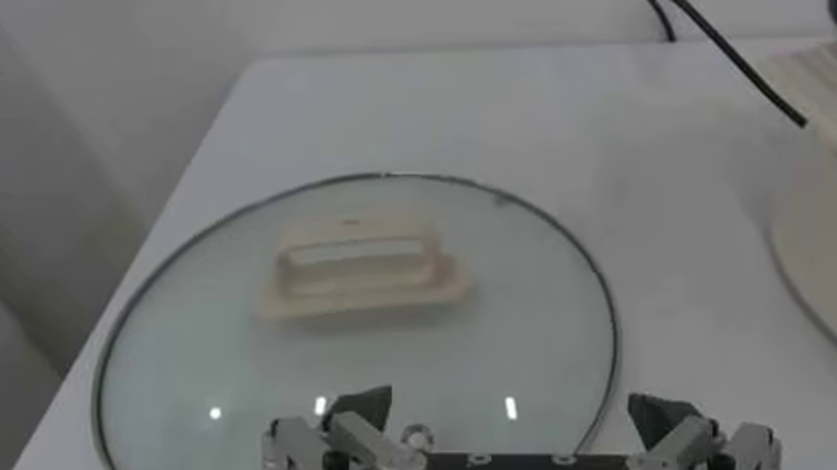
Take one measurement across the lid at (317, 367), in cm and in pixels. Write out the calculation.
Real size ≈ 27.7 cm
Edge pixels: (102, 458), (586, 255)
Size in the image = √((586 − 102)² + (458 − 255)²) = 525 px
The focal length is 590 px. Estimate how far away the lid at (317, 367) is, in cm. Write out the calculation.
Depth = focal length × real size ÷ size in the image = 590 × 27.7 ÷ 525 = 31.1 cm
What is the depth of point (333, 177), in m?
0.437
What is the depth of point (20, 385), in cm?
62.5
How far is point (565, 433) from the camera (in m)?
0.278
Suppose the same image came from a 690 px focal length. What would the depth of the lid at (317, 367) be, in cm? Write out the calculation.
Depth = focal length × real size ÷ size in the image = 690 × 27.7 ÷ 525 = 36.4 cm
